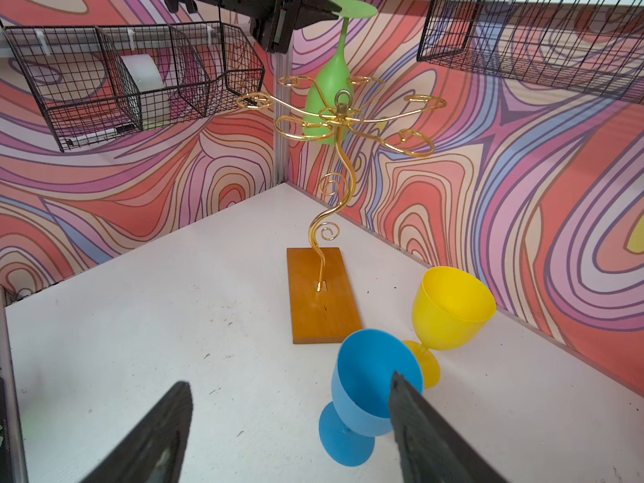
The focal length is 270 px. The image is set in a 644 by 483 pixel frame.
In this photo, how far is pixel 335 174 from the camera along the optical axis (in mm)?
771

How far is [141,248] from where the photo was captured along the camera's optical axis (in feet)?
1.872

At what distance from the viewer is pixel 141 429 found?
2.57 inches

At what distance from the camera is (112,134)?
1.307ft

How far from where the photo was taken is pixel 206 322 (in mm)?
462

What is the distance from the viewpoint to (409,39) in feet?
1.779

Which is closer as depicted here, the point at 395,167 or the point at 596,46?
the point at 596,46

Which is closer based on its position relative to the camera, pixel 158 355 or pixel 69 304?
pixel 158 355

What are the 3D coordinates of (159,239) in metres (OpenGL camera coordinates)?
(-0.391, 0.004, -0.598)

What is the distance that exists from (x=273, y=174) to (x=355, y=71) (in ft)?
1.249

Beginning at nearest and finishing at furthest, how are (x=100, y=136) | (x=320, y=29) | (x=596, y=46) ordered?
(x=100, y=136) < (x=596, y=46) < (x=320, y=29)

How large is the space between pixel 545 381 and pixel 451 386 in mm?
158

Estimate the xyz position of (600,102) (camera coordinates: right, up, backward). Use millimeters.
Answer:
(382, 182, -434)

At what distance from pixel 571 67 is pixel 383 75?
29.1 centimetres

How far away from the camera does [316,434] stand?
36.8 centimetres

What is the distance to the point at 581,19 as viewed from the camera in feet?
1.349

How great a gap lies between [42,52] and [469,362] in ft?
2.680
